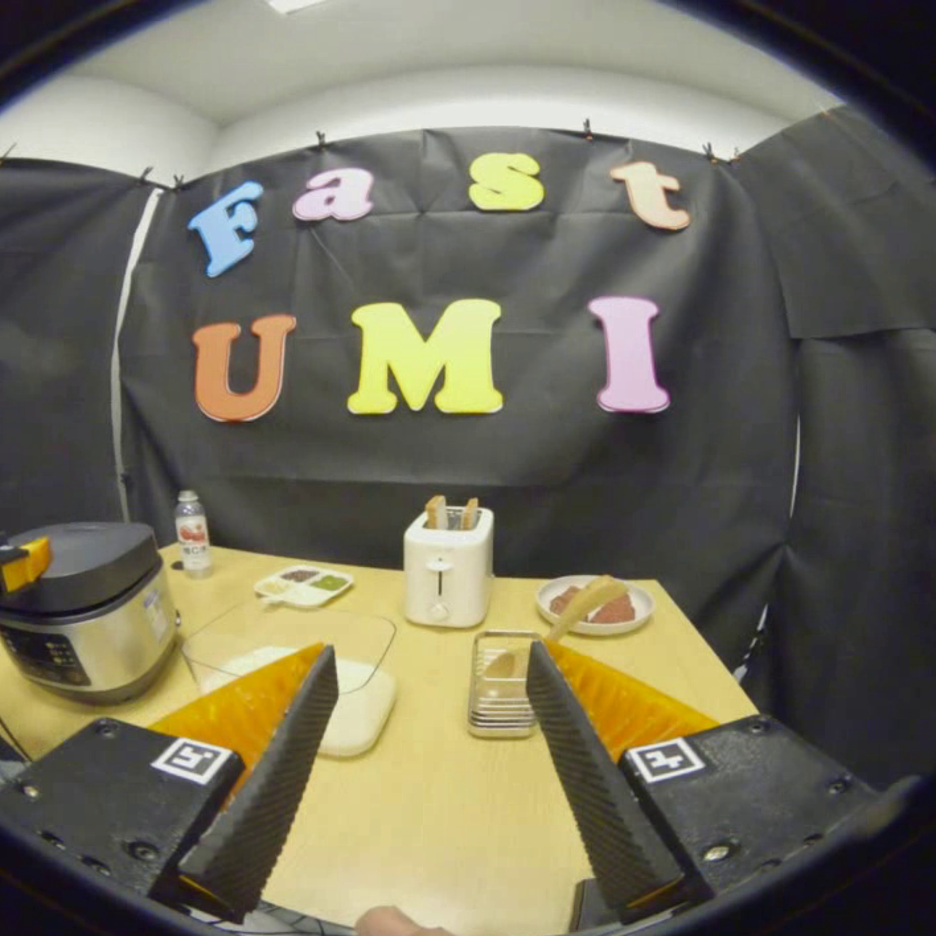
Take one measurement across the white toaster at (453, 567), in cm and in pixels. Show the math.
Actual span ~ 13.3 cm
Edge pixels: (403, 566), (491, 568)
Span in pixels = sqrt((491 - 403)**2 + (568 - 566)**2) = 88 px
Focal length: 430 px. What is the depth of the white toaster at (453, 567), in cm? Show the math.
Depth = focal length * actual span / span in pixels = 430 * 13.3 / 88 = 65.0 cm
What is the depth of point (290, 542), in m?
1.03
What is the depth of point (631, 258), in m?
0.82
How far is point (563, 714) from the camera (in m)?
0.10
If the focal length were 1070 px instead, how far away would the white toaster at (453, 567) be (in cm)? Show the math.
Depth = focal length * actual span / span in pixels = 1070 * 13.3 / 88 = 161.7 cm
